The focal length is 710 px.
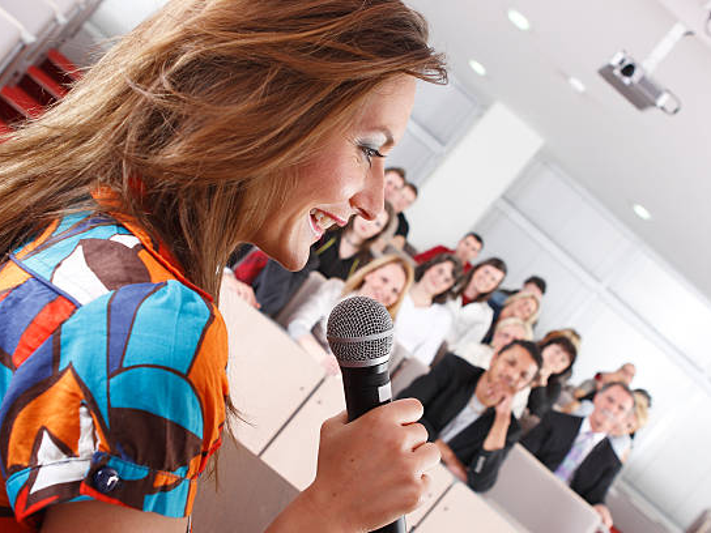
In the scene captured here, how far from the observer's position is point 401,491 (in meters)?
0.71

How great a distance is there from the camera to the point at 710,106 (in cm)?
431

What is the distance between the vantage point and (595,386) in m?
6.60

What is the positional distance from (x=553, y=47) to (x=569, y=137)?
264 cm

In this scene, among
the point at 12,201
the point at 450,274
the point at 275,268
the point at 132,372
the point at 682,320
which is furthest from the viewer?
the point at 682,320

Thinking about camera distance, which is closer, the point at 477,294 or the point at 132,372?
the point at 132,372

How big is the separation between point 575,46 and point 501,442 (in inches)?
122

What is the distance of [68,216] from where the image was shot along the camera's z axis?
69 cm

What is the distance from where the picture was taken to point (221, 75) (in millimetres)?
734

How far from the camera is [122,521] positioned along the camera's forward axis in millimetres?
543

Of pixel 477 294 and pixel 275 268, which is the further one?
pixel 477 294

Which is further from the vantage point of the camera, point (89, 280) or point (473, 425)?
point (473, 425)

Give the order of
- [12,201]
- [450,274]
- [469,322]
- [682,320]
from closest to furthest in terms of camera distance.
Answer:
[12,201] → [450,274] → [469,322] → [682,320]

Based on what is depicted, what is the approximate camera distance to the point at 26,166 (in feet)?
2.53

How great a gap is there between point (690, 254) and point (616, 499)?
3.16 m

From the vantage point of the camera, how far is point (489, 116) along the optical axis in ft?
32.5

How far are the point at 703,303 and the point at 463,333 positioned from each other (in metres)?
5.13

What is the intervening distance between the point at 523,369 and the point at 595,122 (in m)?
3.53

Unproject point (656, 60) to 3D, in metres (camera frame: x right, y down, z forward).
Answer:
(1.77, -1.21, 4.21)

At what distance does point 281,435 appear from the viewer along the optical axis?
3.32 metres

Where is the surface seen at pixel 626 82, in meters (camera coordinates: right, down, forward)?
(1.63, -1.11, 4.32)

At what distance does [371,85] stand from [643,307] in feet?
33.1

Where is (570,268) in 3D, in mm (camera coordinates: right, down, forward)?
(3134, 28, 10428)
